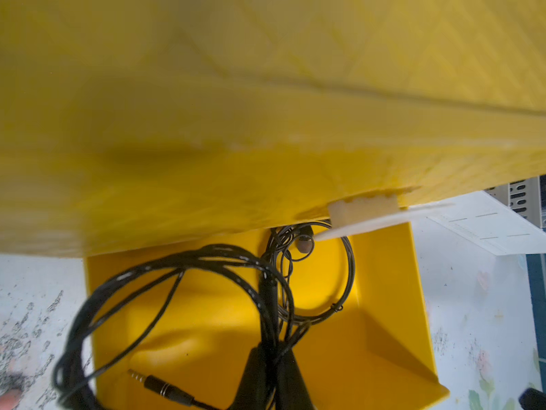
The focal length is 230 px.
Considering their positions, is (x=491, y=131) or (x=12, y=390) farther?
(x=12, y=390)

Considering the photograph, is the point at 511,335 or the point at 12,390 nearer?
the point at 12,390

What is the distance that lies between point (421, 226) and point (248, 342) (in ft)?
1.116

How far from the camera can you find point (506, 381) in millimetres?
394

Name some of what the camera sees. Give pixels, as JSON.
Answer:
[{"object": "black earphone coil", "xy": [266, 301]}]

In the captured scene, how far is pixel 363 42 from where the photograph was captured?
0.140 feet

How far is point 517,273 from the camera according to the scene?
0.473 metres

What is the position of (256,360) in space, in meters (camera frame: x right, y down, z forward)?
(-0.006, 0.052, 0.079)

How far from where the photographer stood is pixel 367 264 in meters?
0.179

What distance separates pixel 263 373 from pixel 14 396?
0.736 feet

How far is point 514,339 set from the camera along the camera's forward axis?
0.427 m

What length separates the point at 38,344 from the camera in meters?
0.170

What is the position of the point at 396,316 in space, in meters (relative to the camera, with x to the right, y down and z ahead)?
(0.089, 0.076, 0.162)

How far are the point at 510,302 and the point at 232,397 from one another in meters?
0.576

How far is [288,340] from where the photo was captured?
3.48 inches

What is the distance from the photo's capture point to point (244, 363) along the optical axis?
16.0 cm

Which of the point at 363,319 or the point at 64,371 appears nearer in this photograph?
the point at 64,371

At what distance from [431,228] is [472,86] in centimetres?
41.0
